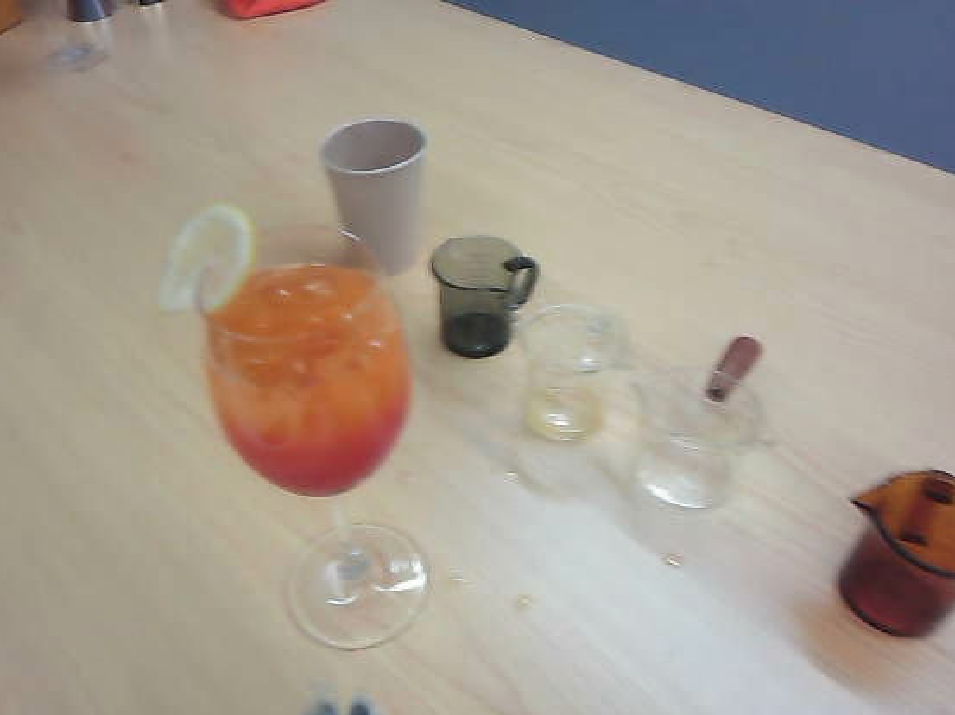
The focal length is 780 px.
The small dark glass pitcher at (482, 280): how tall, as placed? around 60 millimeters
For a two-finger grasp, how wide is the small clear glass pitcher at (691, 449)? around 73 millimeters
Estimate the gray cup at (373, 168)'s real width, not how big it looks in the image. around 60 millimeters
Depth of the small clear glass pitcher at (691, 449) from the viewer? around 464 millimeters
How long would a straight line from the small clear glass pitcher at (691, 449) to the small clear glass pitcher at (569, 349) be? around 110 millimeters
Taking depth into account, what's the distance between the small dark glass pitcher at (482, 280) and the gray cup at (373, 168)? around 133 millimeters
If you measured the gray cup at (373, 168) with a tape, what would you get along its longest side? around 91 millimeters
